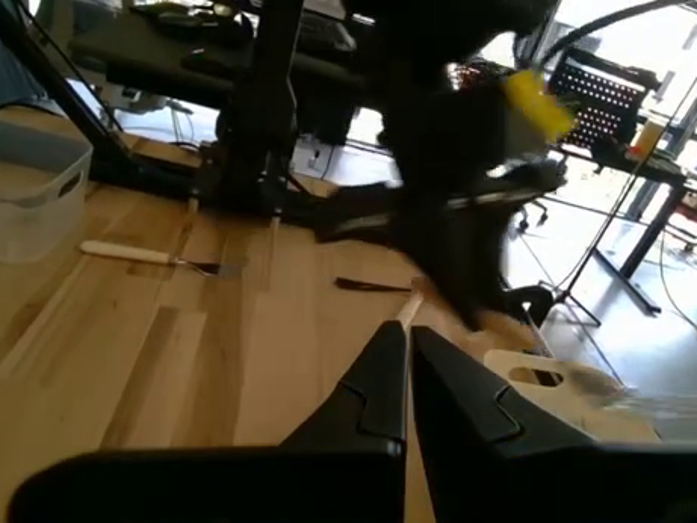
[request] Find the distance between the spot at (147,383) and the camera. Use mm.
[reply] 395 mm.
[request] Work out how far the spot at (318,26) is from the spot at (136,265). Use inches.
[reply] 32 in.
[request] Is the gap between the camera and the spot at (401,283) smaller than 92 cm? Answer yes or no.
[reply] Yes.
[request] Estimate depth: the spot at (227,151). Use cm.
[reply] 64 cm.
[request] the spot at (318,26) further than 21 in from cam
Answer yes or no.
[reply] Yes.
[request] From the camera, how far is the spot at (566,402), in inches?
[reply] 18 in.
